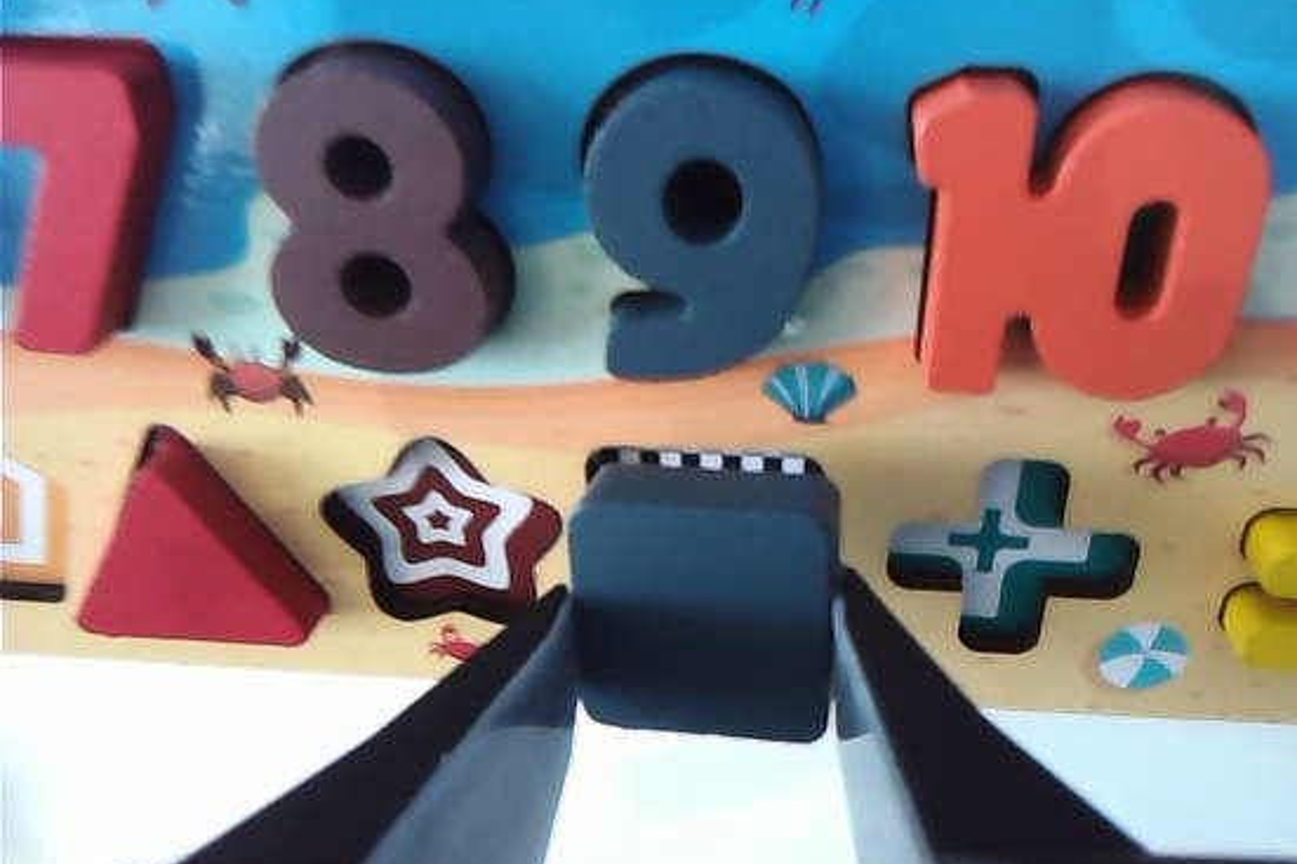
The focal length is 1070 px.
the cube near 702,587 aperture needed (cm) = 3
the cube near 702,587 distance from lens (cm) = 12
